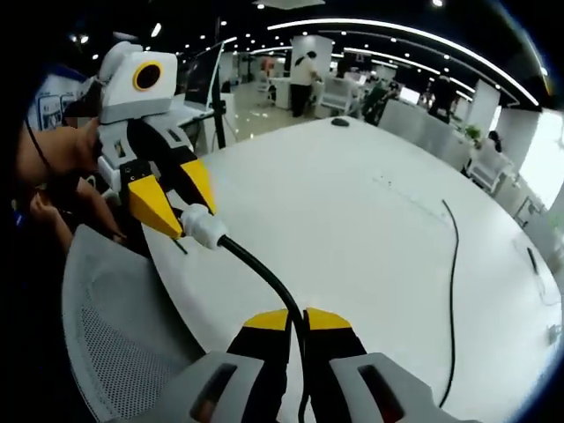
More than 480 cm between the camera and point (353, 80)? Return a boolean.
false
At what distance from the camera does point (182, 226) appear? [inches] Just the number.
4.0
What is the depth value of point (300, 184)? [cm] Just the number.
46.3
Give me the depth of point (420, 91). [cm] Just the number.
203.9
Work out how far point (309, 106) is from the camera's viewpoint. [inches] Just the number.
129.3
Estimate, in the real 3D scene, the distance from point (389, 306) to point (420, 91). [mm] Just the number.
3610
